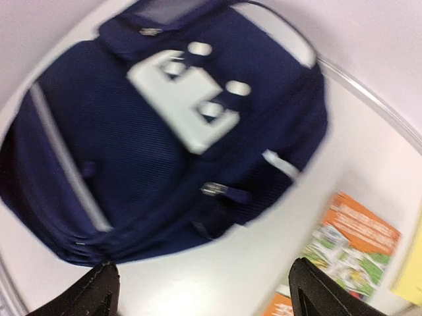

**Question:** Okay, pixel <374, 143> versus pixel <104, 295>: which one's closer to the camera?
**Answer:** For pixel <374, 143> versus pixel <104, 295>, closer to the camera is pixel <104, 295>.

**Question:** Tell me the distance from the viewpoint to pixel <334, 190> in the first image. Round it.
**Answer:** The camera is separated from pixel <334, 190> in the first image by 27 cm.

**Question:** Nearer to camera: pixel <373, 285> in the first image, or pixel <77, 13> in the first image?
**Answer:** In the comparison between pixel <373, 285> in the first image and pixel <77, 13> in the first image, the closer to the camera is pixel <373, 285> in the first image.

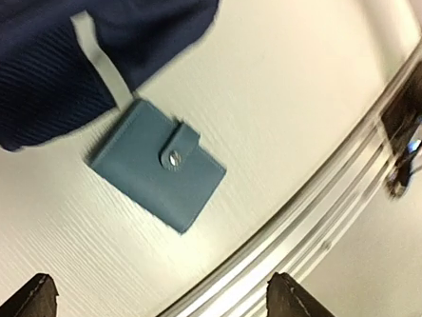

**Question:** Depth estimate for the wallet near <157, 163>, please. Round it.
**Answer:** Along the camera's viewing axis, the wallet near <157, 163> is 27 cm out.

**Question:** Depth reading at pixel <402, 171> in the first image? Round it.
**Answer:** In camera coordinates, pixel <402, 171> in the first image has a depth of 26 cm.

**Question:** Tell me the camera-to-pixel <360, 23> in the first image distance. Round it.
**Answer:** The z-distance from the camera to pixel <360, 23> in the first image is 24 cm.

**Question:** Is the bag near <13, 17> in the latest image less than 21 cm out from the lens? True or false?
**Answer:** true

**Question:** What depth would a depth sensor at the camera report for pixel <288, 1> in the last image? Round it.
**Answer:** Along the camera's viewing axis, pixel <288, 1> in the last image is 34 cm out.

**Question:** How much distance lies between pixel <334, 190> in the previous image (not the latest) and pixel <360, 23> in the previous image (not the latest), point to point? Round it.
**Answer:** The 3D distance between pixel <334, 190> in the previous image (not the latest) and pixel <360, 23> in the previous image (not the latest) comes to 25 cm.

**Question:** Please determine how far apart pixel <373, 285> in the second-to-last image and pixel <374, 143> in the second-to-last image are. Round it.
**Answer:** The 3D distance between pixel <373, 285> in the second-to-last image and pixel <374, 143> in the second-to-last image comes to 21 cm.

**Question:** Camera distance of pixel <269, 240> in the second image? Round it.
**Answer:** In camera coordinates, pixel <269, 240> in the second image has a depth of 34 cm.

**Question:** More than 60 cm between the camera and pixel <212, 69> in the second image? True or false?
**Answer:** false

